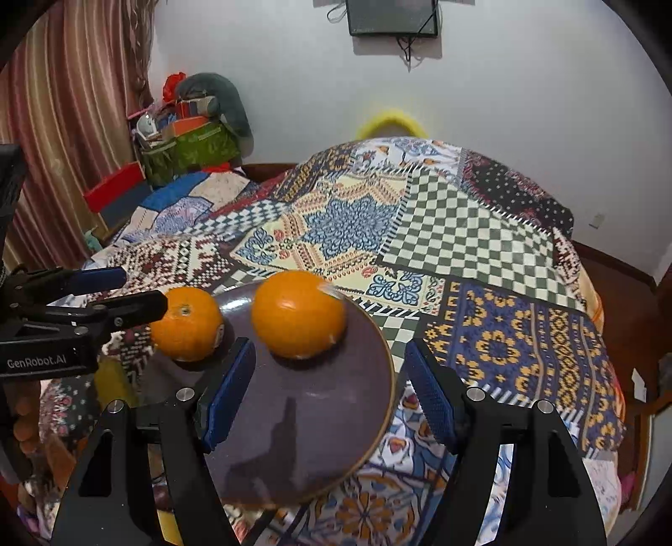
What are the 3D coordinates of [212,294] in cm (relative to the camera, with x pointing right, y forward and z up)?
(-12.2, 25.5, -1.7)

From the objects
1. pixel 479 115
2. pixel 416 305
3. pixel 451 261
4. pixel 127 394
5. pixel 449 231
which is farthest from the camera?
pixel 479 115

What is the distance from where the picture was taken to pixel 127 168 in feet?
2.481

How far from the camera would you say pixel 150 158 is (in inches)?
48.32

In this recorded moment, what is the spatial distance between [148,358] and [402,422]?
0.222m

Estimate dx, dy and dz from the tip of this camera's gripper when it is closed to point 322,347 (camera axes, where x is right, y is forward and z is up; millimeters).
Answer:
(-5, 47, -11)

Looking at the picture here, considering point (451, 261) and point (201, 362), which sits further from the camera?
point (451, 261)

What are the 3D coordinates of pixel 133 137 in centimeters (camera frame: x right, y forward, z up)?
(-132.5, 120.3, 95.8)

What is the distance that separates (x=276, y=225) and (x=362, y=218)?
11.5 cm

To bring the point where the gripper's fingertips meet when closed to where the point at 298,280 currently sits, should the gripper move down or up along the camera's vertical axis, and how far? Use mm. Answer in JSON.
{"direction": "up", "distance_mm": 35}

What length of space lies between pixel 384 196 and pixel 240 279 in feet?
0.768

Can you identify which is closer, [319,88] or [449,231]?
[449,231]

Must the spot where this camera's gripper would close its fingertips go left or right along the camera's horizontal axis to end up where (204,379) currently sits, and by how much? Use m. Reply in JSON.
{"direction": "left", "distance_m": 0.045}

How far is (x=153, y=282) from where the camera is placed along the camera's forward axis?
251 mm

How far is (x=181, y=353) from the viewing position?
0.169 m

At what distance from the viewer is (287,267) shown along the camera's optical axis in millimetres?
288

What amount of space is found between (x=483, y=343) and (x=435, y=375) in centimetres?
13.8

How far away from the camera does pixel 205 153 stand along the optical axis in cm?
126.1

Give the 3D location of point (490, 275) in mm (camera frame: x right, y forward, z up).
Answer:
(168, 233, 3)

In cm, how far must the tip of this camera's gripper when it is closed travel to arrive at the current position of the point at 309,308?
4.8

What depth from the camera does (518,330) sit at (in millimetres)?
187

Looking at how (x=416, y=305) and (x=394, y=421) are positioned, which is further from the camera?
(x=416, y=305)

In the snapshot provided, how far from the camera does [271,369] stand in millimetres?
184

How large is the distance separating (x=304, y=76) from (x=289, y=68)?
0.102 m

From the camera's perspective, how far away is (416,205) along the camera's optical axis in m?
0.336

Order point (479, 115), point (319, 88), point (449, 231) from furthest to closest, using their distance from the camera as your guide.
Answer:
point (319, 88) > point (479, 115) > point (449, 231)

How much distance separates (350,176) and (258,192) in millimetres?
204
